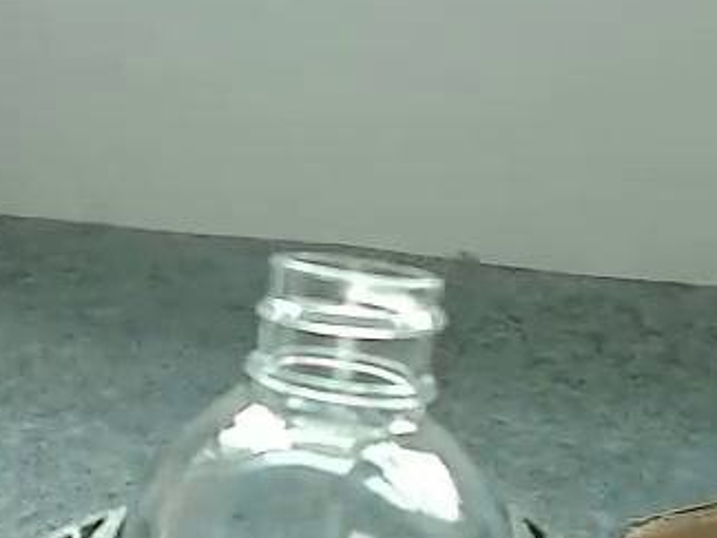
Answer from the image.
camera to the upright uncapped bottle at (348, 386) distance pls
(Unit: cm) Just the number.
13.2

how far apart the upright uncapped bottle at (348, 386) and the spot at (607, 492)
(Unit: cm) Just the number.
22.8

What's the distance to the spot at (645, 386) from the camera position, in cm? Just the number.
39.4

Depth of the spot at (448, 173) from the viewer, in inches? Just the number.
18.3

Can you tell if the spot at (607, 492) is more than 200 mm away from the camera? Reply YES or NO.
YES

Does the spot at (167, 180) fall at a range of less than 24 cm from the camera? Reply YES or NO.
NO

